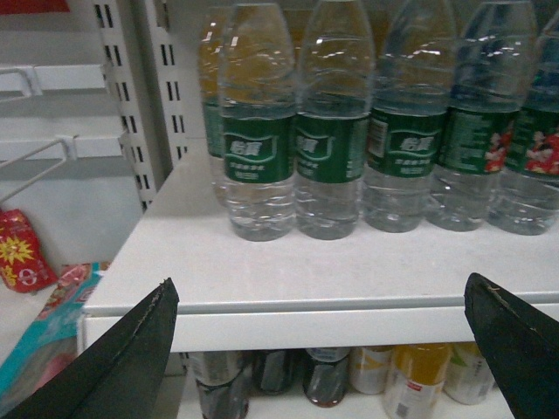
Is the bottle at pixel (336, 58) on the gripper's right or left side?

Right, judging by the image.

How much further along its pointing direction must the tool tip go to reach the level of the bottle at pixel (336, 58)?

The bottle at pixel (336, 58) is 21.2 centimetres ahead.

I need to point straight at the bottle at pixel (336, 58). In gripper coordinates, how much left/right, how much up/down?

The gripper should go 3.0 centimetres to the right and 4.0 centimetres up.

